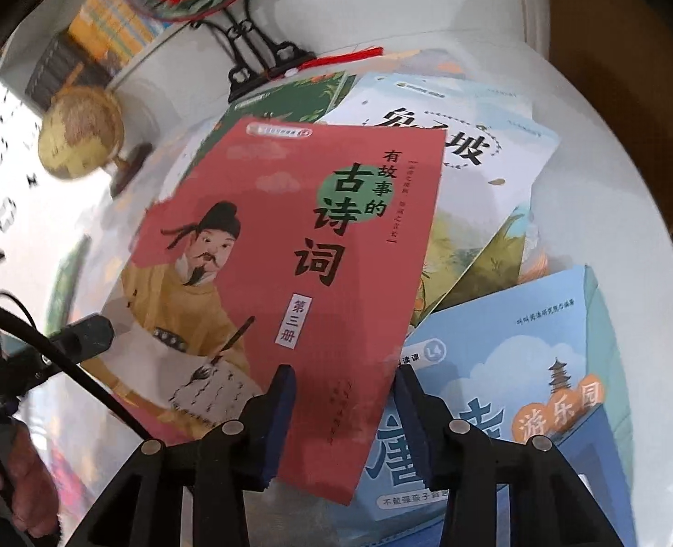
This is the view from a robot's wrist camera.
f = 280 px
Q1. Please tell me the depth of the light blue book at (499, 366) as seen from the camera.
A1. 10.7 cm.

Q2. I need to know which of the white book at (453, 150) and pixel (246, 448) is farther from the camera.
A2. The white book at (453, 150).

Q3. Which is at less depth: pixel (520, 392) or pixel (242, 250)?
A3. Pixel (520, 392).

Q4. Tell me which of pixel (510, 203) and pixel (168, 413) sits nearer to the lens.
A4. Pixel (168, 413).

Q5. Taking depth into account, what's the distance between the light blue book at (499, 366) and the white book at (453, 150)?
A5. 14.0 cm.

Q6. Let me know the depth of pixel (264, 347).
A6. 12.7 cm.

